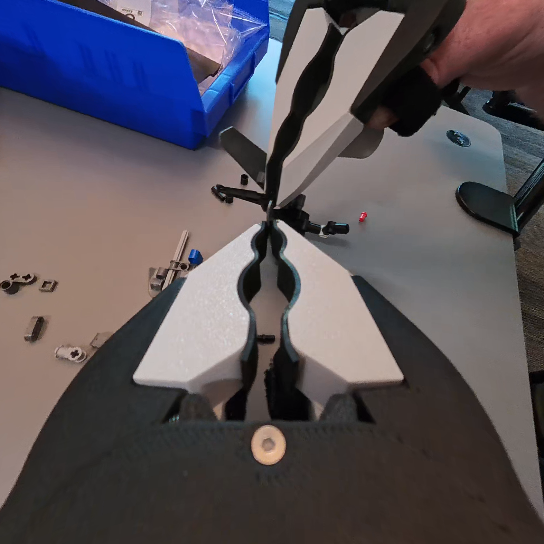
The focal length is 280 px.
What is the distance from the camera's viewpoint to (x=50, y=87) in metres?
0.254

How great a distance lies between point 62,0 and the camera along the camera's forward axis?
0.284 m

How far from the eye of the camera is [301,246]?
11.0cm

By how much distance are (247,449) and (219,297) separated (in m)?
0.044

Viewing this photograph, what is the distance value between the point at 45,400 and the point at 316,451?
0.606 feet

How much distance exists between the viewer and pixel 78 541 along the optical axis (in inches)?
1.66

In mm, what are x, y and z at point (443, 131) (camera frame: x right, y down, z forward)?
(241, -199, 377)

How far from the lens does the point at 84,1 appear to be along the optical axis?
11.45 inches

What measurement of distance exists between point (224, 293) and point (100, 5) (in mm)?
414

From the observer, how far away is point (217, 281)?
93mm

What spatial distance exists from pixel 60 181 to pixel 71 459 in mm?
259

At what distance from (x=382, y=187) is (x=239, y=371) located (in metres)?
0.289

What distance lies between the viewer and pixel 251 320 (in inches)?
3.15

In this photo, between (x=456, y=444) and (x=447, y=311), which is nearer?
(x=456, y=444)

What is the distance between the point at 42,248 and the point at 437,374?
0.833 feet

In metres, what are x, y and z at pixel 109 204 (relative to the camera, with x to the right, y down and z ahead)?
(-0.138, -0.058, 0.232)

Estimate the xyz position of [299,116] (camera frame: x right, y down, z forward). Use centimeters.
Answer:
(1.6, -8.9, 15.3)

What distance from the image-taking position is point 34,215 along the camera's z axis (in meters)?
0.216

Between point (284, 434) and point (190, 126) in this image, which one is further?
point (190, 126)

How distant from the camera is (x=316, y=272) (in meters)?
0.097
